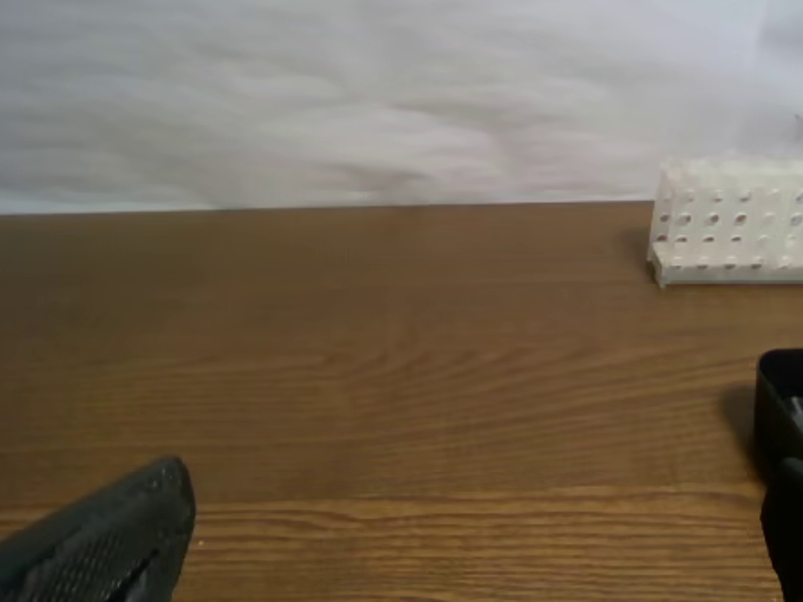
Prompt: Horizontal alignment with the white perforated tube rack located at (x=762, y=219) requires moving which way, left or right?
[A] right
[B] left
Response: [A]

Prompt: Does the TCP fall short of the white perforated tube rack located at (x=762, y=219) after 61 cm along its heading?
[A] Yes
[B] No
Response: [B]

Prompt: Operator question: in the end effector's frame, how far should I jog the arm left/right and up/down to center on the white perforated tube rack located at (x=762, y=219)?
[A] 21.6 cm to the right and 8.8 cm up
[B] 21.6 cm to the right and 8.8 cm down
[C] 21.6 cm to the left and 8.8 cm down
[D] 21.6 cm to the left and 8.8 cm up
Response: [B]

